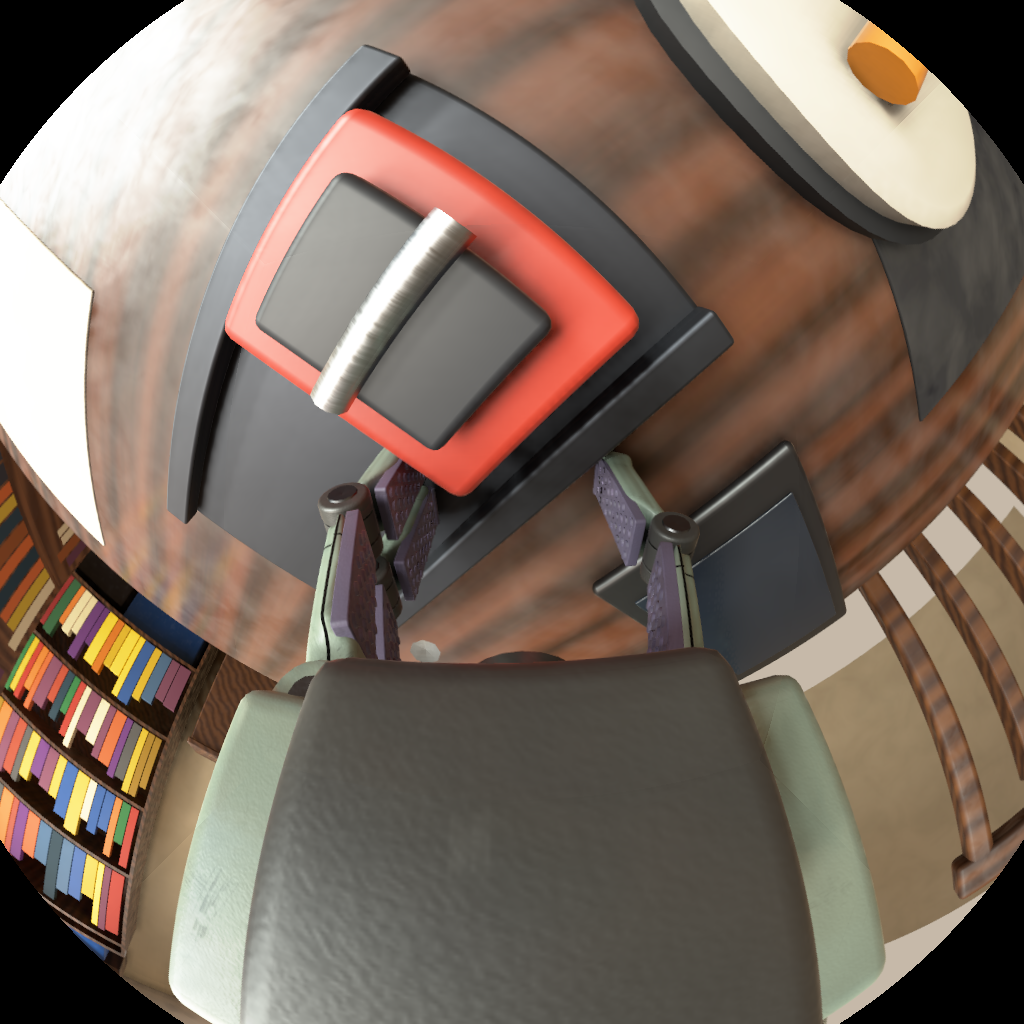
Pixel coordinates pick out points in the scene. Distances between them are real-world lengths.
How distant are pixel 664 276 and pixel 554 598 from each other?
0.559 ft

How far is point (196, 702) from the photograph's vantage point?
144.7cm

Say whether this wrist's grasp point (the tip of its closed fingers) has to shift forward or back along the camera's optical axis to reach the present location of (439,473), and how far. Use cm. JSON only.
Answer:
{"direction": "back", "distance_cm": 3.6}

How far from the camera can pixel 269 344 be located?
73 millimetres

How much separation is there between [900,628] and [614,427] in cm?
58.7

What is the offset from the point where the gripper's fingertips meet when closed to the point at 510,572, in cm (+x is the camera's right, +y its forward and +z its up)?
(-0.2, 6.0, -3.9)

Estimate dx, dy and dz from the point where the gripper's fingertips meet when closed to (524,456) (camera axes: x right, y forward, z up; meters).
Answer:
(0.004, 0.009, 0.015)

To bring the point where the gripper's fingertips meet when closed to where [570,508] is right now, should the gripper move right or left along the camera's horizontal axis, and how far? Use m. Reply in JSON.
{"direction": "right", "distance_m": 0.026}

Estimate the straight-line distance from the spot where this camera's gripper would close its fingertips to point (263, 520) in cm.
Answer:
13.9

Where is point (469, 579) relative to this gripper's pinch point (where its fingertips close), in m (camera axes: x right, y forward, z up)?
(-0.024, 0.065, -0.043)

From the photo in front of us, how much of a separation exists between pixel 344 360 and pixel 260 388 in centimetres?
9.6

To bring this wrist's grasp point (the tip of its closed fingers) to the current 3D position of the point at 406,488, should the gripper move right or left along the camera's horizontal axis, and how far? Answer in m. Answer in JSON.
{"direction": "left", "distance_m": 0.034}

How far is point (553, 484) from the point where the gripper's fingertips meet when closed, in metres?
0.015

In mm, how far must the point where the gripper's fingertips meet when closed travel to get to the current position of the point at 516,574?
73

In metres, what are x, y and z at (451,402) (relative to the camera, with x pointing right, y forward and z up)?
(-0.013, 0.073, 0.023)

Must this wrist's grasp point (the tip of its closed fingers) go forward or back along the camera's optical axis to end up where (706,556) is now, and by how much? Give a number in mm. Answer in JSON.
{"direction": "forward", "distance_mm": 38}

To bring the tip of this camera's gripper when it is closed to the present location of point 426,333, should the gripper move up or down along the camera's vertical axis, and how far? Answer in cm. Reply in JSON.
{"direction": "up", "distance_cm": 2.8}

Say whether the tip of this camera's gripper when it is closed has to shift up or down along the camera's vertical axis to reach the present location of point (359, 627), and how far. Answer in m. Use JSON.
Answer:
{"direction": "down", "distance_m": 0.028}

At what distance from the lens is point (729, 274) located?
0.098m

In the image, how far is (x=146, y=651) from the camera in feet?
3.649
